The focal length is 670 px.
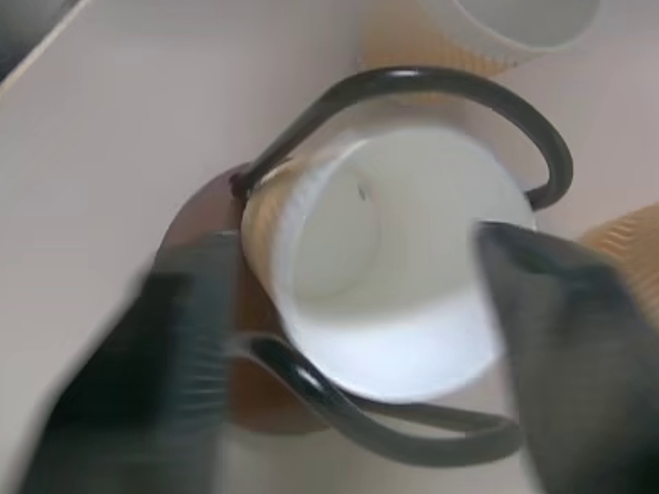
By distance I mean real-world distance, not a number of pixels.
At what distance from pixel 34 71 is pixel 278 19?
104 mm

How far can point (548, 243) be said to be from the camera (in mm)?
92

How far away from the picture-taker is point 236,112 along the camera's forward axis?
0.884 feet

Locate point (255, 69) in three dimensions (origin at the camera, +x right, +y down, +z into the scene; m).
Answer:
(-0.031, -0.075, 0.276)

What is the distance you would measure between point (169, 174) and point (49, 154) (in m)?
0.04

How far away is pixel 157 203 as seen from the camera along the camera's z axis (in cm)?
25.3

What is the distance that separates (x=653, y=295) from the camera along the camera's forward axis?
0.853 ft

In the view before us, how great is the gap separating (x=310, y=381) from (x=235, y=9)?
192 millimetres

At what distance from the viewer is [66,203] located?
0.792 feet

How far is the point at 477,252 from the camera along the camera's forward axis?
10.7 centimetres

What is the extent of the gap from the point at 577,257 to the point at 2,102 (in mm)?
223

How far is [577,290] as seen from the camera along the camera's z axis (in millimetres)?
79

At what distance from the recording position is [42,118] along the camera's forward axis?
0.24 m

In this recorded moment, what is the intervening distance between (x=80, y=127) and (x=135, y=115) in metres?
0.02

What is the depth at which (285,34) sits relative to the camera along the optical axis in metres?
0.28

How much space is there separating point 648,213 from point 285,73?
0.16 meters

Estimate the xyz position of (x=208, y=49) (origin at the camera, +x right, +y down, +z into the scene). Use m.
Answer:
(-0.051, -0.082, 0.269)

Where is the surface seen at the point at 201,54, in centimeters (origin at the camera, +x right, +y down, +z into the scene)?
(-5.3, -8.0, 26.8)
